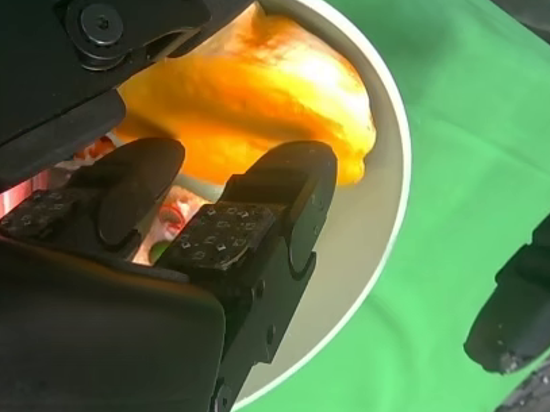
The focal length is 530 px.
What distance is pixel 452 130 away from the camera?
34.1cm

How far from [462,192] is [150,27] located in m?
0.337

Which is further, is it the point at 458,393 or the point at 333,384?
the point at 458,393

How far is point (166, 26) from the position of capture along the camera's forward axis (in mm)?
84

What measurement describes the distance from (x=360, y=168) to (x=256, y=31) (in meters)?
0.070

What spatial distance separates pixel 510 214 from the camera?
424mm

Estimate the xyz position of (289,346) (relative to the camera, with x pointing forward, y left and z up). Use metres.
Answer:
(0.242, -0.006, -0.063)

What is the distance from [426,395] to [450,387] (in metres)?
0.031

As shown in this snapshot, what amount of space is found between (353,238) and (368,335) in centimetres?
21.9

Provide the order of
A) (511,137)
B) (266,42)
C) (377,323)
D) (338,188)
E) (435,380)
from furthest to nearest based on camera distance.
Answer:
(435,380) → (377,323) → (511,137) → (338,188) → (266,42)

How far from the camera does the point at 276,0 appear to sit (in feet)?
0.525

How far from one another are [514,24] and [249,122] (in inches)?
8.74

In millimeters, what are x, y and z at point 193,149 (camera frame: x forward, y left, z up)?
(187, 29, 21)

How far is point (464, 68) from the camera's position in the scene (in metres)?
0.317

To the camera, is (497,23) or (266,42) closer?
(266,42)

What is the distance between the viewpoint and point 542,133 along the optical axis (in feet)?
1.266

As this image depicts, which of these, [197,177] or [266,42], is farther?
[197,177]

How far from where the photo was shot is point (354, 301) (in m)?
0.233

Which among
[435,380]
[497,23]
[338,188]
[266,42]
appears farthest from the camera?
[435,380]

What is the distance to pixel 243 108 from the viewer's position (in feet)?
0.568

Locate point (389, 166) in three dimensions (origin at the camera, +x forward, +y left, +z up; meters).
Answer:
(0.213, -0.045, 0.016)

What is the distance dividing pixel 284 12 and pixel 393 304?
1.000 feet

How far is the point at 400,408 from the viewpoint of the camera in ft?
1.729
